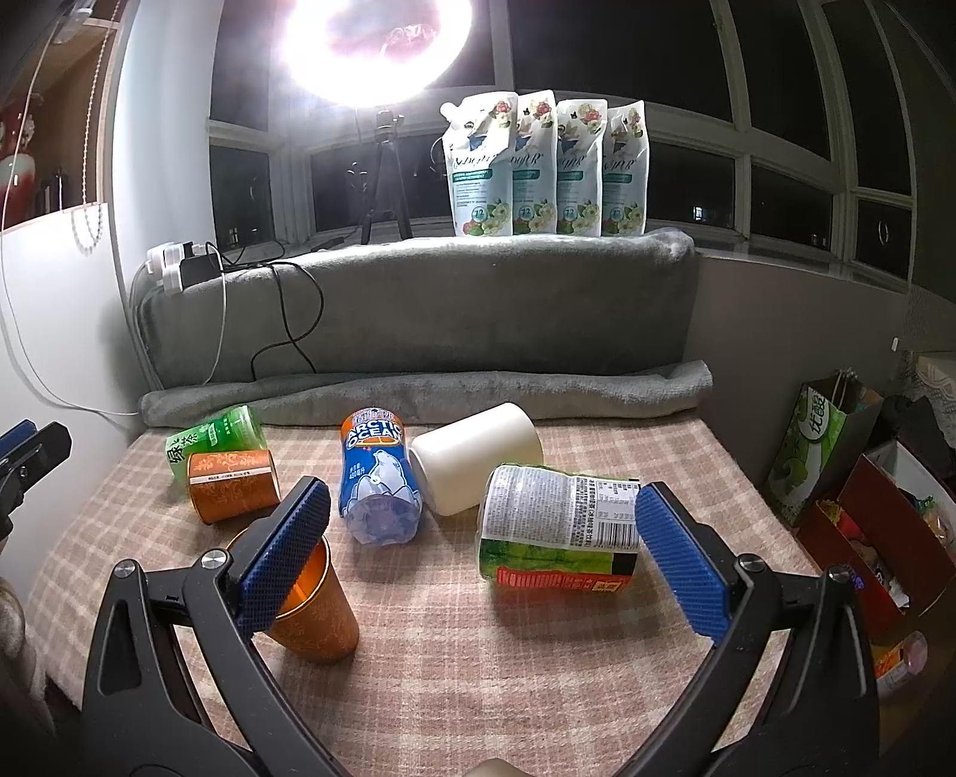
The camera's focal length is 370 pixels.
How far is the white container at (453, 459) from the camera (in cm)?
29.0
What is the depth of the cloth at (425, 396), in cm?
41.6
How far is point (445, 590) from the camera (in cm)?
22.7
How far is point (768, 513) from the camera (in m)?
0.235
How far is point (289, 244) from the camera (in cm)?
103.0
